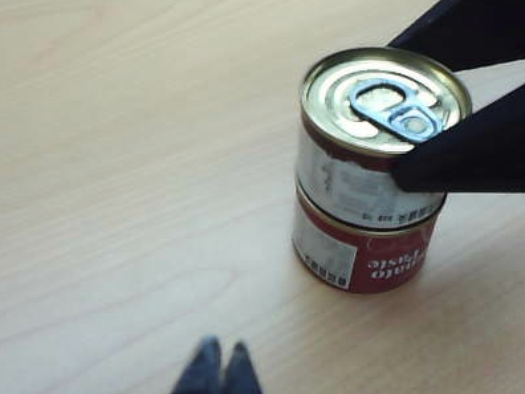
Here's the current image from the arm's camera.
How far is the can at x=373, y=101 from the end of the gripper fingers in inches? About 4.3 in.
